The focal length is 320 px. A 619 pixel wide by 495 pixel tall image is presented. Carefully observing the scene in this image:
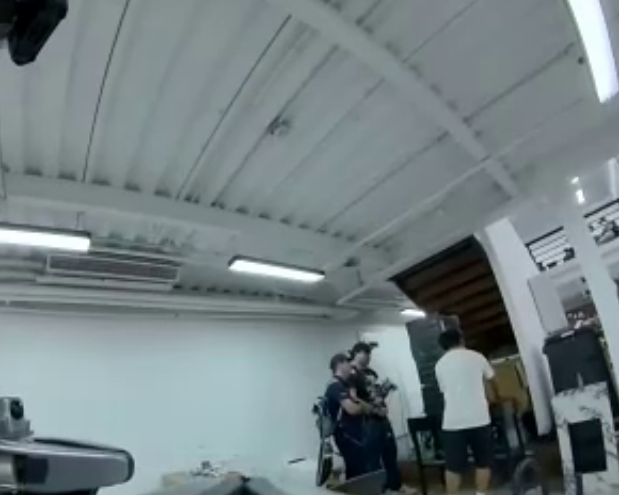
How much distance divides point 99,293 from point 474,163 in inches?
142.21

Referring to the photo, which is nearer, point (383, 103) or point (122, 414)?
point (383, 103)

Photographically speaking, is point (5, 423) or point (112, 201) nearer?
point (5, 423)

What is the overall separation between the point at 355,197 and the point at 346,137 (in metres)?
0.758

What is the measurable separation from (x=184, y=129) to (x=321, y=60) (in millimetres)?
871

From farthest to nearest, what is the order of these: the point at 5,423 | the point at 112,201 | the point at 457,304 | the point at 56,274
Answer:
the point at 457,304
the point at 56,274
the point at 112,201
the point at 5,423

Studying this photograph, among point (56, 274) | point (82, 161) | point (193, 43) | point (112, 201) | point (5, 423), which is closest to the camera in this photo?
point (5, 423)

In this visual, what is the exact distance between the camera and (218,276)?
365.9 cm

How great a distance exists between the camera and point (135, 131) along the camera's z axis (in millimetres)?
1771

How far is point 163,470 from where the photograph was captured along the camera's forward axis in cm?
250.3

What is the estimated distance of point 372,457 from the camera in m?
2.523

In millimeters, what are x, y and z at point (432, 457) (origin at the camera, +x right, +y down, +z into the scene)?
(1442, 2210, 3029)

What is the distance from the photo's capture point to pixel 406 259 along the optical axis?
3.917 meters

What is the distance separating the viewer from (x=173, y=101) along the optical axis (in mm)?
1698

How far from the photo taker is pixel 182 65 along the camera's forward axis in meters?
1.539

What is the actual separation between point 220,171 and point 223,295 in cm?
191.5

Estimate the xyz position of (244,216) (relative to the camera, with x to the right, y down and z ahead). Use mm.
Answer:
(-549, -275, 2777)

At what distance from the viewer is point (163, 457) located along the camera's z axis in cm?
257.3

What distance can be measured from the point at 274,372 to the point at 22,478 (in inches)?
161.00

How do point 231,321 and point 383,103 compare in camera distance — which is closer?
point 383,103

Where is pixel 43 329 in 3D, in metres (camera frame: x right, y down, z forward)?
(-2.626, 0.705, 2.480)

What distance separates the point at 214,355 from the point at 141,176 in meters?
2.322

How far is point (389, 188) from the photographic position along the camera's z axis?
2.974 meters
